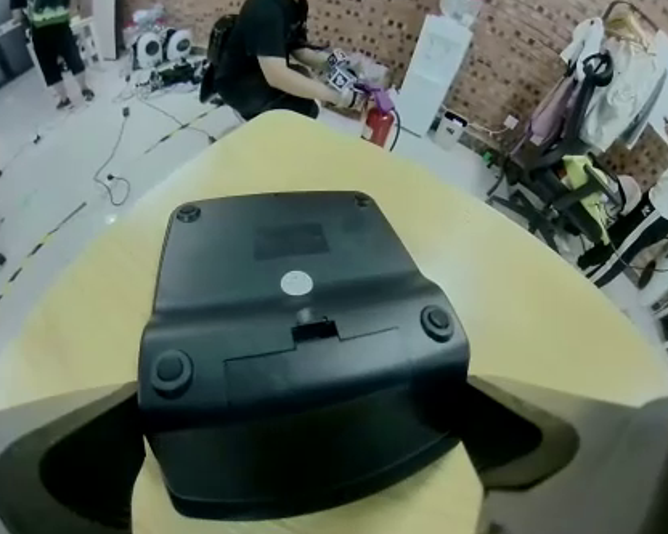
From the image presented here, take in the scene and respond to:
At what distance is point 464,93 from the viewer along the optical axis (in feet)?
5.270

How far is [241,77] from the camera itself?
826mm

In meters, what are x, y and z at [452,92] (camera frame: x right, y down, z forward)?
(0.985, -1.408, 1.644)

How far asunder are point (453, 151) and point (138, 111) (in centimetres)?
257.1

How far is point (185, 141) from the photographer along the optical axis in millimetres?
1279

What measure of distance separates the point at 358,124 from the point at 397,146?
1.175ft

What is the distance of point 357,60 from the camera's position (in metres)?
1.559

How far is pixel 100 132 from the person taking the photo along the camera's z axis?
1.207 m

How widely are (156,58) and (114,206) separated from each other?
2452 mm

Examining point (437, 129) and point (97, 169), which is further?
point (437, 129)

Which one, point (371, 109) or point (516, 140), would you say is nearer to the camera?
point (371, 109)

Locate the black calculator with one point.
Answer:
(293, 308)

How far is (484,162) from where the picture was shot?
183.5 cm

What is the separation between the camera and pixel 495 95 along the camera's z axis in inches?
59.00

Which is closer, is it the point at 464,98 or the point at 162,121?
the point at 162,121

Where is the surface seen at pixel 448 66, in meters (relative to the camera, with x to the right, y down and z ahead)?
(0.809, -1.350, 1.309)

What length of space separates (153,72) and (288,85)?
205.4cm

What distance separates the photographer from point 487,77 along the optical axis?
1.433 meters
